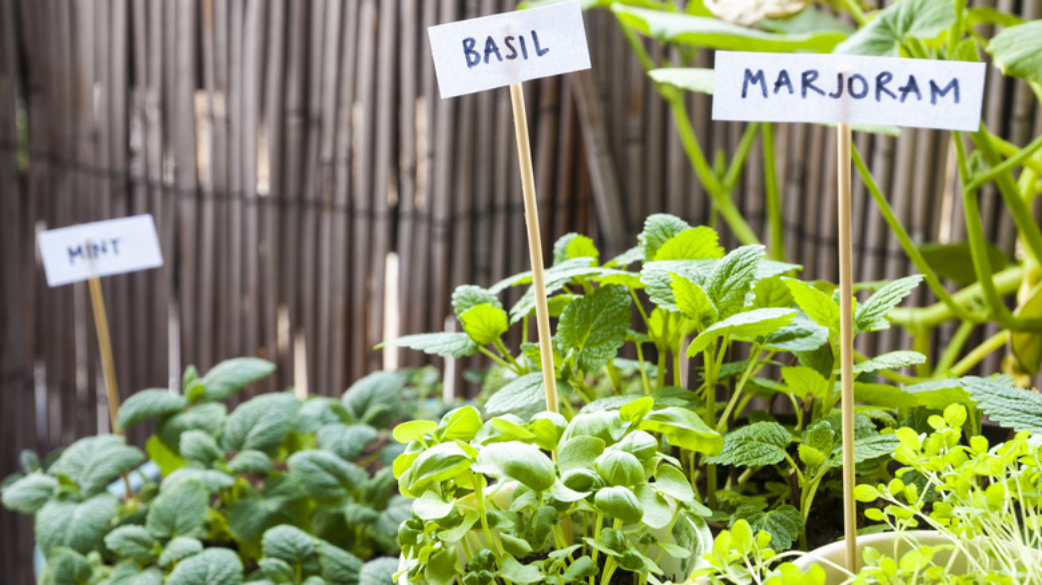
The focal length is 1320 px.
The large green leaf @ x=440, y=343 has a depth from the camera of 45.4 centimeters.
Relative to the camera, the wooden garden marker @ x=846, y=107 sits at a depth of 38.3 centimeters.
A string stretched from the green leaf @ x=743, y=326 to the wooden garden marker @ x=846, y=107 would measure 7.2 centimeters.
The green leaf @ x=743, y=326 lies at roughly 40.3 centimeters from the camera.
From the viewpoint of this photo, the wooden stake @ x=848, y=339 is 37.9 centimeters away.
The estimated depth of the point at x=599, y=337 from the camera is 44.0 centimeters.
